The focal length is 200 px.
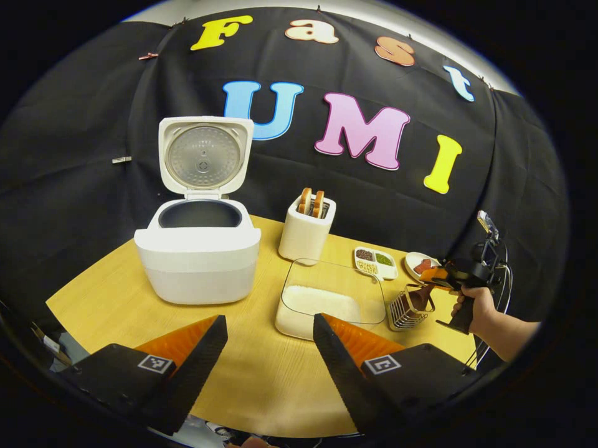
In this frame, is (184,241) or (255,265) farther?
(255,265)

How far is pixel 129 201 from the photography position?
0.736 meters

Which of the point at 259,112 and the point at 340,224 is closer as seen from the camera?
the point at 259,112

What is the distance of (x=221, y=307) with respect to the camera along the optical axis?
14.39 inches

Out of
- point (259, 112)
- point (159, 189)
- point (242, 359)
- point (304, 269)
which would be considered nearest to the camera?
point (242, 359)

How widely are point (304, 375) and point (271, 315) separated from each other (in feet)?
0.550

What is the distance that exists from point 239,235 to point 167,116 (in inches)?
31.63

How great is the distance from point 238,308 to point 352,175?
0.663 m

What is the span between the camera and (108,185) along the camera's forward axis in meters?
0.580

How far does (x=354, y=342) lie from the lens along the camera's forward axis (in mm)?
101

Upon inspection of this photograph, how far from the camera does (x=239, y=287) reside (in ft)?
1.149

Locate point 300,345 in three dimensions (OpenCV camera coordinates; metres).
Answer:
(0.014, 0.270, 0.326)

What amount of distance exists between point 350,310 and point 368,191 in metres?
0.553

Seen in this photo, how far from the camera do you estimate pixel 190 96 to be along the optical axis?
0.589 metres

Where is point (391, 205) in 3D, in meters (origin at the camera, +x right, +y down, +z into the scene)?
(0.402, -0.090, 0.792)

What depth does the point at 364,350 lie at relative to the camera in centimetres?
9.0

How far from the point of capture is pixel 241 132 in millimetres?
430

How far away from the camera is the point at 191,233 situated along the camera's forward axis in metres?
0.282

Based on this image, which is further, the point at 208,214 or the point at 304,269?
the point at 304,269

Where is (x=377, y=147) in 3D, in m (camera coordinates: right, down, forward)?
(0.320, -0.336, 0.691)

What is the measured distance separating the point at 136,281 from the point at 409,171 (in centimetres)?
101.7

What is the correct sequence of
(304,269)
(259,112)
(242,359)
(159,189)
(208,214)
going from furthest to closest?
(159,189) > (259,112) > (304,269) > (208,214) > (242,359)

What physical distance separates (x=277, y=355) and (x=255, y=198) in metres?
0.672
